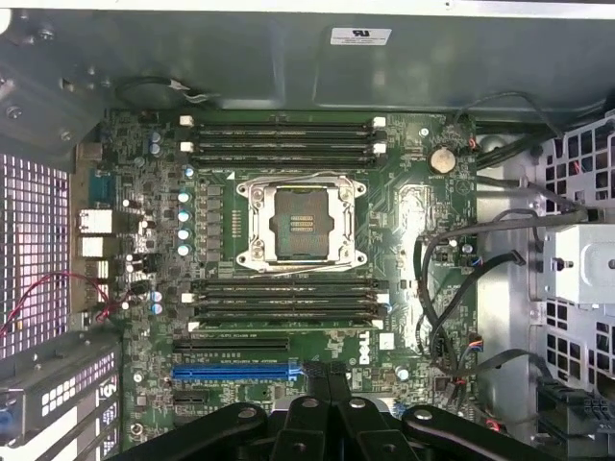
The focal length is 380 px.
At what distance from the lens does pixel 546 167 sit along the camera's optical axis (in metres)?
0.319

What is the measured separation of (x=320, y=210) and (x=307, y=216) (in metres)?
0.012

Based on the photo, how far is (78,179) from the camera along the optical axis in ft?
0.889

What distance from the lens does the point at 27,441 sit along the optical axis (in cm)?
19.3

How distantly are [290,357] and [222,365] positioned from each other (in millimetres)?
54

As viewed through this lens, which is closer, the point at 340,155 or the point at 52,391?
the point at 52,391

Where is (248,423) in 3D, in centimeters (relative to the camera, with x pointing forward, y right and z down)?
(9.5, -1.5, 4.8)

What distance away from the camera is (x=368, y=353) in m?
0.304

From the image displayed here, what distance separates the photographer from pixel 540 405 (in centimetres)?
26.8

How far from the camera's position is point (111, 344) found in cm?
28.4

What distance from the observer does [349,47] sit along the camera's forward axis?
0.208 m

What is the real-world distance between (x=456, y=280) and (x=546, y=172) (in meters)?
0.123

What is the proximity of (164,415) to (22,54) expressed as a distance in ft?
0.853

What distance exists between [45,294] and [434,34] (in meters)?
0.271

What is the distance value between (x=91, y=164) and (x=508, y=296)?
0.355m

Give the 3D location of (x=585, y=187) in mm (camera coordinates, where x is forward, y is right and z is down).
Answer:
(278, 207, -35)

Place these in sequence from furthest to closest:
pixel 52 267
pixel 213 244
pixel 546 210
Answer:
1. pixel 546 210
2. pixel 213 244
3. pixel 52 267

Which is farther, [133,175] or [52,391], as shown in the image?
[133,175]

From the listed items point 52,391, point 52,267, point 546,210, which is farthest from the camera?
point 546,210

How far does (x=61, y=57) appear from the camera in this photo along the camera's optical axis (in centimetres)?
20.3

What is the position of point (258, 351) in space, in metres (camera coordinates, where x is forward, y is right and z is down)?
(0.300, -0.039, 0.093)

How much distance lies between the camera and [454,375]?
0.297 m
